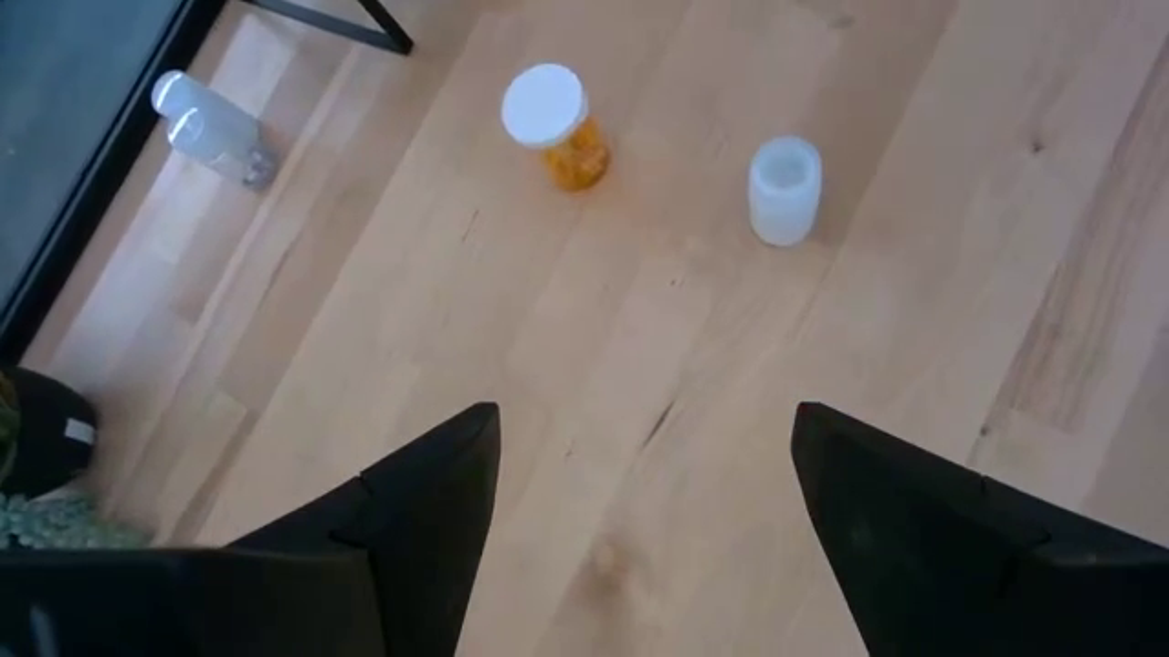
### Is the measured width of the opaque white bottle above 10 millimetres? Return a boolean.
true

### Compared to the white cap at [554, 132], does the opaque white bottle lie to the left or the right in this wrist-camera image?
right

